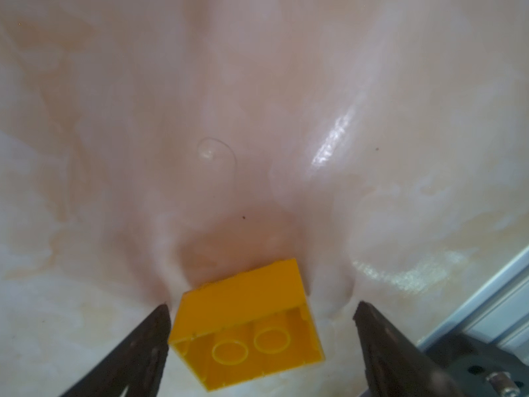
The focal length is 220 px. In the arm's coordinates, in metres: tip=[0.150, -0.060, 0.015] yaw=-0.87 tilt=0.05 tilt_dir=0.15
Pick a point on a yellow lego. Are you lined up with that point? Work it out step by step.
Yellow lego: pixel (244, 330)
Going straight down, the gripper lands at: (260, 316)
Gap right in the image ≈ -0.006 m
Gap up in the image ≈ 0.010 m, after correcting for the viewing angle (in raw pixels, the point is below the landing spot)
Image right, in the arm's axes = (cos(yaw), sin(yaw)) = (cos(-0.87), sin(-0.87)) = (0.645, -0.764)
Image up, in the arm's axes = (-sin(yaw), cos(yaw)) = (0.764, 0.645)
Move = gap right × image right + gap up × image up = -0.006 × (0.645, -0.764) + 0.010 × (0.764, 0.645) = (0.004, 0.011) m
Target = tip + move = (0.150, -0.060) + (0.004, 0.011) = (0.154, -0.049) m
Length of the move = √(0.004² + 0.011²) = 0.012 m
Lined up (within 0.02 m)? 0.012 < 0.02, so yes
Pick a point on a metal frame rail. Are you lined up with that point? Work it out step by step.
Metal frame rail: pixel (508, 275)
Going straight down, the gripper lands at: (260, 316)
Gap right in the image ≈ 0.118 m
Gap up in the image ≈ 0.008 m
Image right, in the arm's axes = (cos(yaw), sin(yaw)) = (cos(-0.87), sin(-0.87)) = (0.645, -0.764)
Image up, in the arm's axes = (-sin(yaw), cos(yaw)) = (0.764, 0.645)
Move = gap right × image right + gap up × image up = 0.118 × (0.645, -0.764) + 0.008 × (0.764, 0.645) = (0.082, -0.085) m
Target = tip + move = (0.150, -0.060) + (0.082, -0.085) = (0.232, -0.145) m
Length of the move = √(0.082² + (-0.085)²) = 0.118 m
Lined up (within 0.02 m)? 0.118 ≥ 0.02, so no
